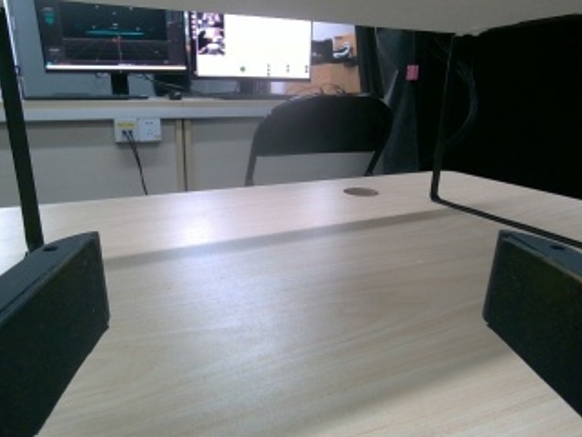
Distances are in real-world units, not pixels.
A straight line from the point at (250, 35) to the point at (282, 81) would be 26 cm long.
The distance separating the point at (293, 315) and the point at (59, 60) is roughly 177 cm.
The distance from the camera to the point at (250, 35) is 184 cm.
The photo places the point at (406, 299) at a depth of 30 cm.
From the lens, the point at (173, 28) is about 174 cm away.
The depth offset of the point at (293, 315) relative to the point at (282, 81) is -170 cm.
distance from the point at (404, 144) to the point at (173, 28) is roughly 114 cm
